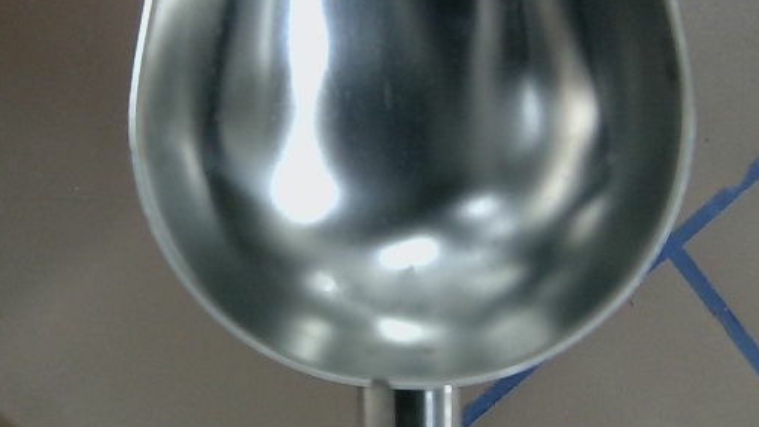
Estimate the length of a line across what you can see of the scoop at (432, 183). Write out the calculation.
Actual span ≈ 11.9 cm
Edges: (137, 183), (683, 183)
Span in the image = 683 − 137 = 546 px
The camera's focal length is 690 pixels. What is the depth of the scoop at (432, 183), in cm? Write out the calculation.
Distance from the camera = focal length × actual span / span in the image = 690 × 11.9 / 546 = 15.0 cm
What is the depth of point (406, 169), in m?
0.15
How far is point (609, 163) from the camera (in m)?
0.15
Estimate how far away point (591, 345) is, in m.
0.39
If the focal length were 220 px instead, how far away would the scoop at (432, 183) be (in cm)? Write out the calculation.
Distance from the camera = focal length × actual span / span in the image = 220 × 11.9 / 546 = 4.8 cm
